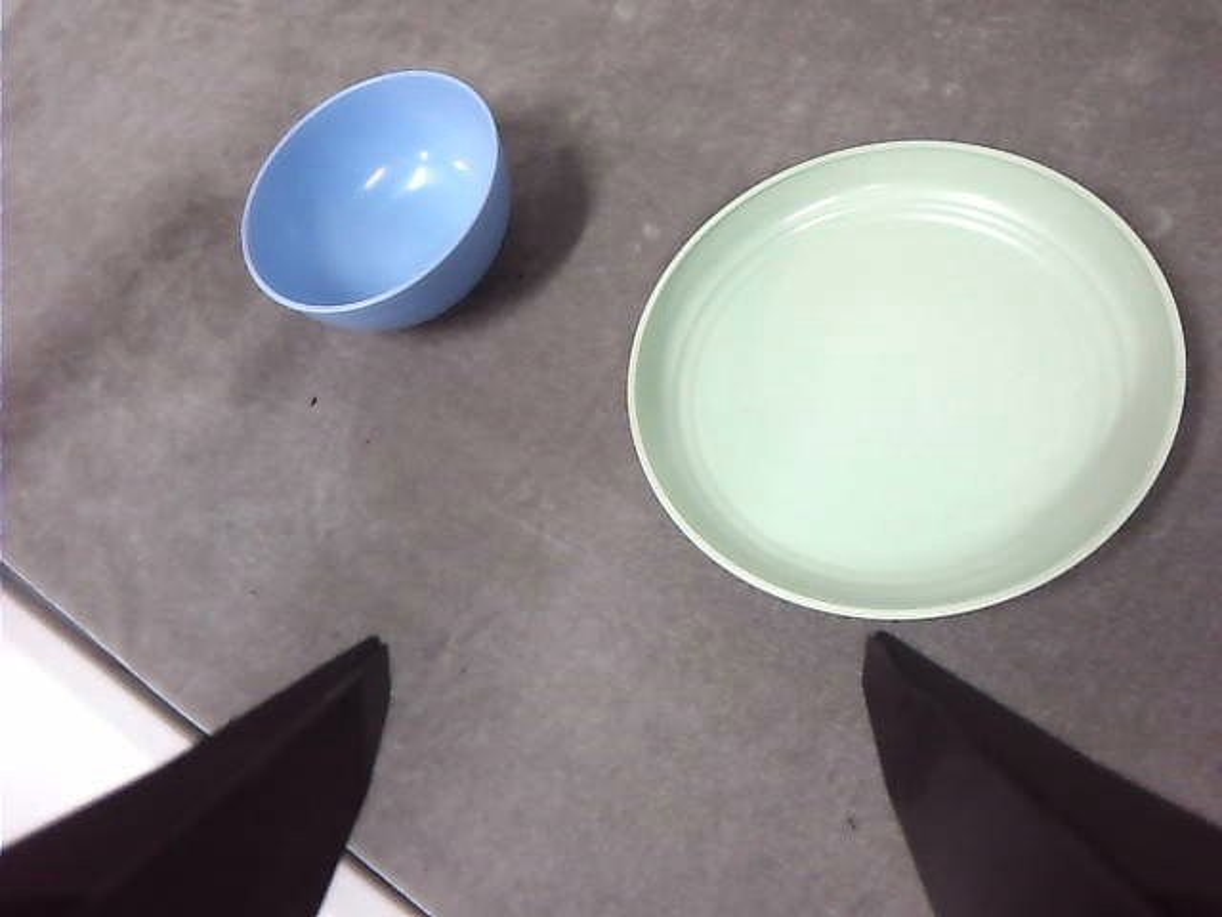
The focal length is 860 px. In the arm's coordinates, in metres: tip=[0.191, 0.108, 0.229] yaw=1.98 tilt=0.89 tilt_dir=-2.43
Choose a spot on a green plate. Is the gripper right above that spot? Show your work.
Green plate: pixel (905, 373)
Going straight down, the gripper lands at: (827, 801)
Error right in the picture ≈ 0.047 m
Error up in the picture ≈ 0.157 m
Picture right, in the arm's axes = (cos(yaw), sin(yaw)) = (cos(1.98), sin(1.98)) = (-0.398, 0.917)
Picture up, in the arm's axes = (-sin(yaw), cos(yaw)) = (-0.917, -0.398)
Move = error right × picture right + error up × picture up = 0.047 × (-0.398, 0.917) + 0.157 × (-0.917, -0.398) = (-0.163, -0.019) m
Target = tip + move = (0.191, 0.108) + (-0.163, -0.019) = (0.028, 0.089) m
Length of the move = √((-0.163)² + (-0.019)²) = 0.164 m
Lined up (within 0.02 m)? 0.164 ≥ 0.02, so no
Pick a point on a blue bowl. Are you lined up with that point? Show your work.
Blue bowl: pixel (375, 218)
Going straight down, the gripper lands at: (827, 801)
Error right in the picture ≈ -0.204 m
Error up in the picture ≈ 0.288 m
Picture right, in the arm's axes = (cos(yaw), sin(yaw)) = (cos(1.98), sin(1.98)) = (-0.398, 0.917)
Picture up, in the arm's axes = (-sin(yaw), cos(yaw)) = (-0.917, -0.398)
Move = error right × picture right + error up × picture up = -0.204 × (-0.398, 0.917) + 0.288 × (-0.917, -0.398) = (-0.183, -0.302) m
Target = tip + move = (0.191, 0.108) + (-0.183, -0.302) = (0.008, -0.194) m
Length of the move = √((-0.183)² + (-0.302)²) = 0.353 m
Lined up (within 0.02 m)? 0.353 ≥ 0.02, so no
